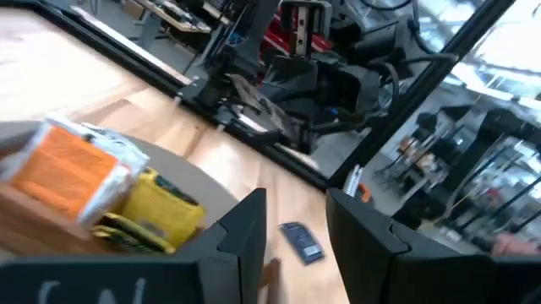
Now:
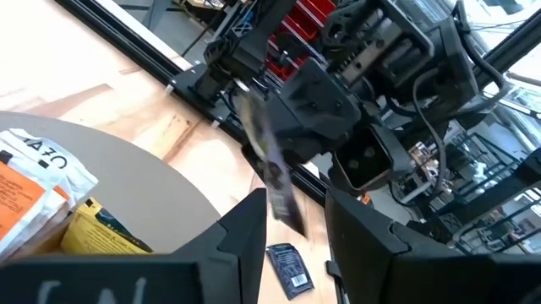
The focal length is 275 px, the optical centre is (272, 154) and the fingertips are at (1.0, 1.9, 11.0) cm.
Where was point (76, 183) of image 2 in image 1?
[133, 160]
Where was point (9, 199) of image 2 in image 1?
[94, 169]
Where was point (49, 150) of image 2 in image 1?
[111, 137]
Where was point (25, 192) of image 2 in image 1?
[104, 163]
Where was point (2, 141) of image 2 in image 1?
[84, 129]
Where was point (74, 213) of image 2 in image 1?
[136, 180]
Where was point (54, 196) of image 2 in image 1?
[121, 168]
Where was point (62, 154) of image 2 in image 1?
[121, 140]
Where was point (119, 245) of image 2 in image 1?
[171, 203]
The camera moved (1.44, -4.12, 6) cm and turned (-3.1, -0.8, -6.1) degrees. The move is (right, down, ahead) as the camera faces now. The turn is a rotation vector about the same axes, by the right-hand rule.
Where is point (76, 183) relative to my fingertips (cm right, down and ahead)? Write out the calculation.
Match in image 1: (133, 160)
Lens distortion: small
With the camera's turn undone = (133, 160) rotated by (3.1, 0.8, 6.1) degrees = (138, 131)
Shift in x = 138 - 76 = 62 px
Pixels from centre = 138 - 272 = -134 px
Depth = (focal length * move right - pixels from centre * move ahead) / shift = (275 * 1.44 - (-134) * 6) / 62 = (396 - (-804)) / 62 = 1200 / 62 = 19.4 cm
Right of the camera ≈ -14.0 cm
Down from the camera ≈ 2.1 cm
Offset = (right, down, depth) - fingertips = (-14.0, 2.1, 19.4) - (1.0, 1.9, 11.0) = (-15.0, 0.2, 8.4) cm
Between the fingers? no
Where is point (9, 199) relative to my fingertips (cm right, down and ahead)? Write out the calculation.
Match in image 1: (94, 169)
Lens distortion: small
With the camera's turn undone = (94, 169) rotated by (3.1, 0.8, 6.1) degrees = (100, 135)
Shift in x = 100 - 9 = 91 px
Pixels from centre = 100 - 272 = -172 px
Depth = (focal length * move right - pixels from centre * move ahead) / shift = (275 * 1.44 - (-172) * 6) / 91 = (396 - (-1032)) / 91 = 1428 / 91 = 15.7 cm
Right of the camera ≈ -15.2 cm
Down from the camera ≈ 2.6 cm
Offset = (right, down, depth) - fingertips = (-15.2, 2.6, 15.7) - (1.0, 1.9, 11.0) = (-16.2, 0.7, 4.7) cm
Between the fingers? no
